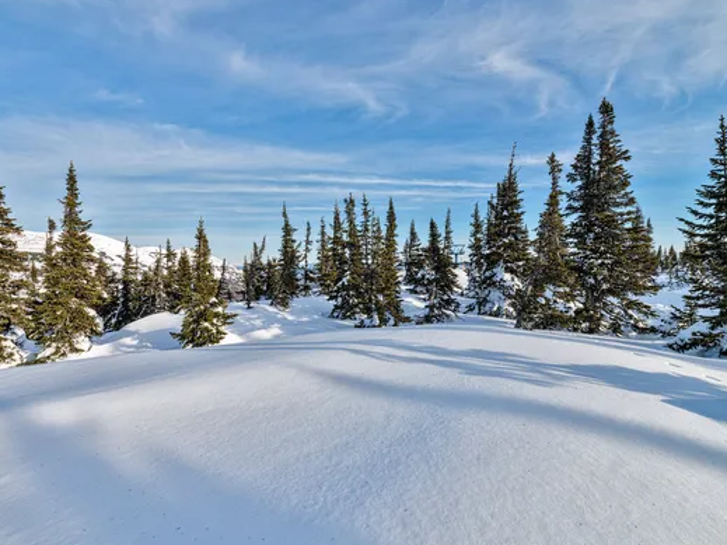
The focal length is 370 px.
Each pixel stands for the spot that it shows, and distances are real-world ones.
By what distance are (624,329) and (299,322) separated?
84.0ft

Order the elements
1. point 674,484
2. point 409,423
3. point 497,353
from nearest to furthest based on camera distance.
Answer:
point 674,484, point 409,423, point 497,353

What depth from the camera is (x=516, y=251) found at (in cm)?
2690

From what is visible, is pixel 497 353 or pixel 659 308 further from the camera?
pixel 659 308

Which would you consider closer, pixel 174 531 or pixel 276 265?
pixel 174 531

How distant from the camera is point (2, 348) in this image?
20.7 meters

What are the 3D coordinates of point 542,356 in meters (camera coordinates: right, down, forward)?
(4.84, 2.28, 10.20)

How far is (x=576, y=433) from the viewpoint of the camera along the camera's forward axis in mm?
5402

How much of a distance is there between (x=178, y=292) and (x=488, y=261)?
39151 millimetres

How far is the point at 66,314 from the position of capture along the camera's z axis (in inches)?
898

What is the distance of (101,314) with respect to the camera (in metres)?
51.3

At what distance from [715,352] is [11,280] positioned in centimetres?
3670

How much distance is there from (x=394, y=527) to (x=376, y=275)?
2791 centimetres

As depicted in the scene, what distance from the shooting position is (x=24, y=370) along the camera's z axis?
1041 centimetres

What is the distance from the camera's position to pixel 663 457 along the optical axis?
4930 millimetres

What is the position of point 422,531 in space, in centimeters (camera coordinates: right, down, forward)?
(54, 237, 342)

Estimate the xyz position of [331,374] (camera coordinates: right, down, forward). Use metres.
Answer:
(-0.72, 2.26, 8.20)

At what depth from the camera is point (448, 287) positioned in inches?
1209

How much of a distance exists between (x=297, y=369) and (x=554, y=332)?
12.6 metres

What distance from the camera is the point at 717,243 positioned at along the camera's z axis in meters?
16.8

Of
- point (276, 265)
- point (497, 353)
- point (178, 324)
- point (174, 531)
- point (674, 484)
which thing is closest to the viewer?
point (174, 531)

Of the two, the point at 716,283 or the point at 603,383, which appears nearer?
the point at 603,383

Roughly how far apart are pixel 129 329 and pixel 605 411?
37.5 meters
